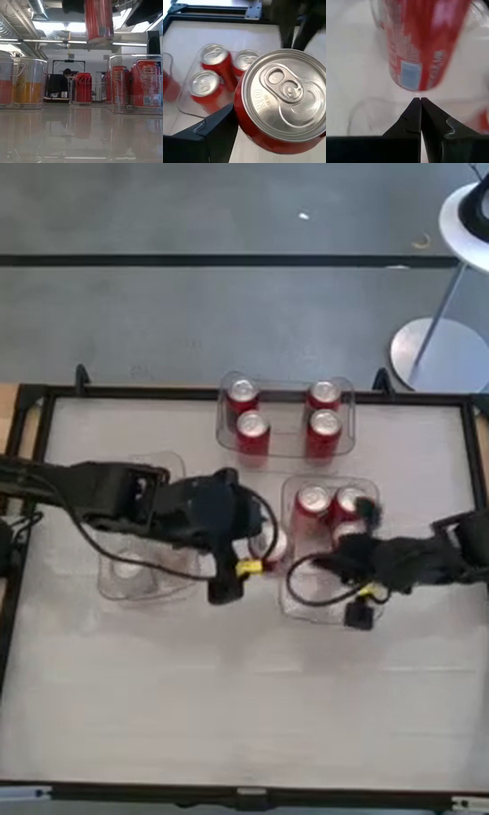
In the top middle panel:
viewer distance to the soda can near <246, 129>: 8 centimetres
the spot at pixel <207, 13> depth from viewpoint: 61 centimetres
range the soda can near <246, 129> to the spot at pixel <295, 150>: 3 centimetres
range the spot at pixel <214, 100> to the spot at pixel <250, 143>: 14 centimetres
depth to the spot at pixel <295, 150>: 8 centimetres
